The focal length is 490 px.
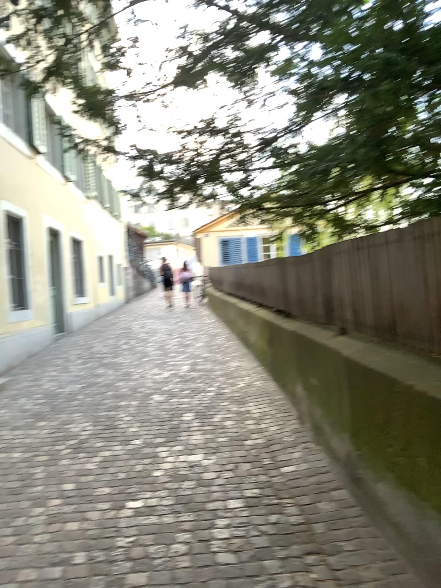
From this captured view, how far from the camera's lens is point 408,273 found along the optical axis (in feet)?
7.61

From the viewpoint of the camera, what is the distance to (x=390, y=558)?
230cm

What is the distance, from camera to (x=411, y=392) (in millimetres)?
2137

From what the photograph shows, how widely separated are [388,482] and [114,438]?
230 cm

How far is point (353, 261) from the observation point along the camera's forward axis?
120 inches

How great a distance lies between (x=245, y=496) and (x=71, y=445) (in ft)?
5.14

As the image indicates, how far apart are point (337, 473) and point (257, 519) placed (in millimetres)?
705

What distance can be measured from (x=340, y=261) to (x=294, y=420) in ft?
5.25

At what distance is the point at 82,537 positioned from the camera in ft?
8.45

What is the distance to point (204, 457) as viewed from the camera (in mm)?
3562

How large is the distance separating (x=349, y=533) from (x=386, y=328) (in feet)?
3.54

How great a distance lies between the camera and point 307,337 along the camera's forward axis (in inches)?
150

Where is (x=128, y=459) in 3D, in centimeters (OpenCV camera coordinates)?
(-67, 120, 354)

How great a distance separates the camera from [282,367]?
196 inches

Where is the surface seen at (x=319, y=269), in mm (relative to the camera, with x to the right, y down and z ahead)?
(767, -185, 3850)

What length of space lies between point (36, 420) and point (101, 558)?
92.0 inches

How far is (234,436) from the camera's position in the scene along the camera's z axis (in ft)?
13.0

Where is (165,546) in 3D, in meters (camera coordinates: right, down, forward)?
(-0.28, 1.28, 2.47)
